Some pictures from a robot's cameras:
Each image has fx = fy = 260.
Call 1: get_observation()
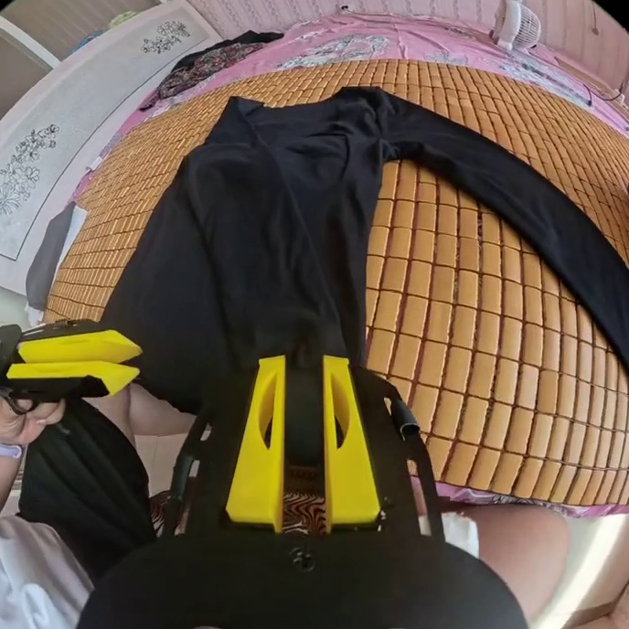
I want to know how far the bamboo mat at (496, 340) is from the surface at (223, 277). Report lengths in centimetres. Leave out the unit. 30.7
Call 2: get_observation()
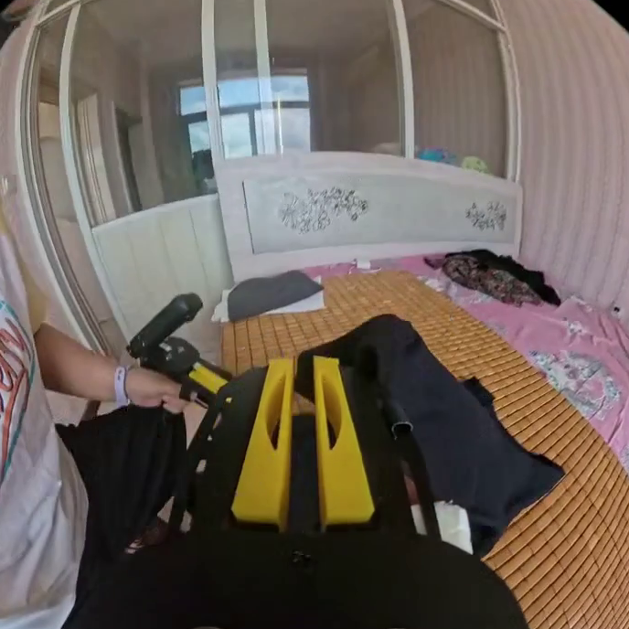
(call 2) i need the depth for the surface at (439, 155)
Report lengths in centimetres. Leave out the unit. 136.3
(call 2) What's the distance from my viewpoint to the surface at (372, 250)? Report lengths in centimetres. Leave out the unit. 132.1
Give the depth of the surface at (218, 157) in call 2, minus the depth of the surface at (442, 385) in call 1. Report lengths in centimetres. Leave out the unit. 79.0
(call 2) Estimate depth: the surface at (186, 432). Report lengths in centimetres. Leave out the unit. 44.5
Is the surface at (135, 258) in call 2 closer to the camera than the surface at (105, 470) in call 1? no
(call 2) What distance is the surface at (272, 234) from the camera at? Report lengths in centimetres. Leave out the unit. 117.9
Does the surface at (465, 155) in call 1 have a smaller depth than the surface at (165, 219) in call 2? yes
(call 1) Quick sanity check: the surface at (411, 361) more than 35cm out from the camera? no
